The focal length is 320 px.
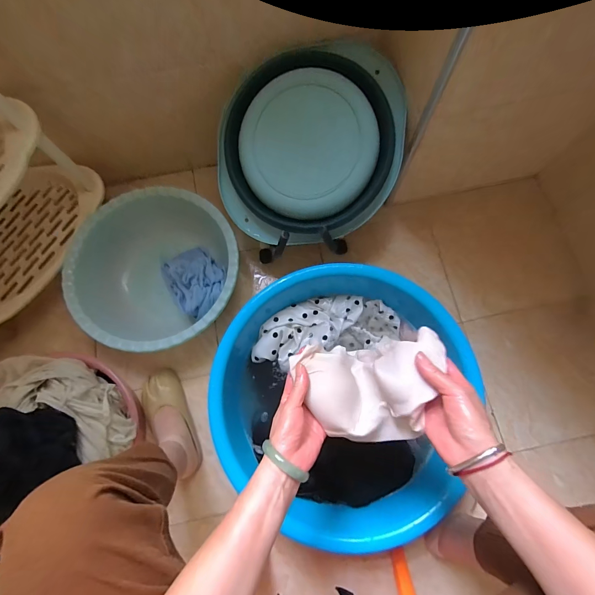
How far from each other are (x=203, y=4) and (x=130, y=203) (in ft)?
1.366

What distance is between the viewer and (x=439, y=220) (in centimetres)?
79.5

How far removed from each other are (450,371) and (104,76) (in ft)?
2.706

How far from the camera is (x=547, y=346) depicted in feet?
2.368

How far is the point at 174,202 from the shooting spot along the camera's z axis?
78.6 cm

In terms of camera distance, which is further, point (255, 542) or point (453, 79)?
point (453, 79)

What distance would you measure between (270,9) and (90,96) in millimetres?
414

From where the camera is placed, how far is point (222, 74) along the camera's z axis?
0.698 meters

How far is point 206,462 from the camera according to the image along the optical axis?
2.336 feet

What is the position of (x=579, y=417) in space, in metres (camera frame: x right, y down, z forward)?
(0.615, 0.262, 0.687)

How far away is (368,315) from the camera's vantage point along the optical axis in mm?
697

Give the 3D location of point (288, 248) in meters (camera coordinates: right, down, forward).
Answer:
(-0.022, -0.128, 0.827)

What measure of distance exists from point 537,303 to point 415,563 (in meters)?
0.631

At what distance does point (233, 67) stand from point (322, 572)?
43.00 inches

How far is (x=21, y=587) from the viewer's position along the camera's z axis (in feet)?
0.811

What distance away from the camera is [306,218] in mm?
662

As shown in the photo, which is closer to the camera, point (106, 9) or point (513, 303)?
point (106, 9)

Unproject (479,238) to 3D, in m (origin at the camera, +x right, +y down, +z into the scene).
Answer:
(0.444, -0.143, 0.767)

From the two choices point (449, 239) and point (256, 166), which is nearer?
point (256, 166)

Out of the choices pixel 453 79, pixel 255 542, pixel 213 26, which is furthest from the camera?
pixel 213 26

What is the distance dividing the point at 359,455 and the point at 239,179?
0.603 metres

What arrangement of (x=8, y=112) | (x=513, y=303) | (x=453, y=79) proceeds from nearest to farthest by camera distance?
(x=453, y=79) < (x=8, y=112) < (x=513, y=303)

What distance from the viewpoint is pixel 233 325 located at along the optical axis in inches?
24.10
